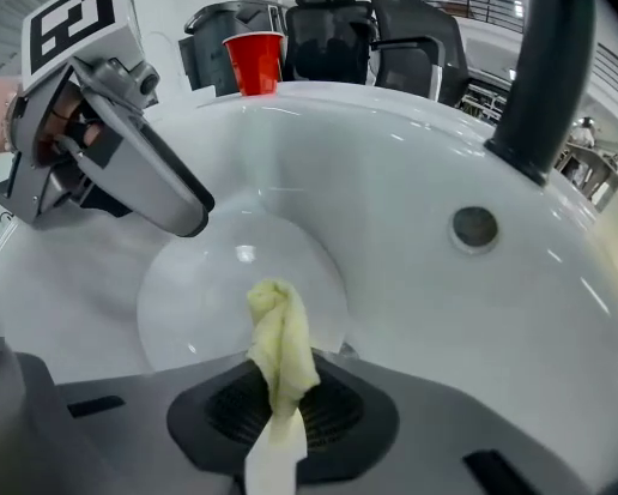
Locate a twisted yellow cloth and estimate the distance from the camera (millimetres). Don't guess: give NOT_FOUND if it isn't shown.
(280, 342), 89 mm
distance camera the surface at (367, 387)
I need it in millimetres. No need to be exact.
60 mm
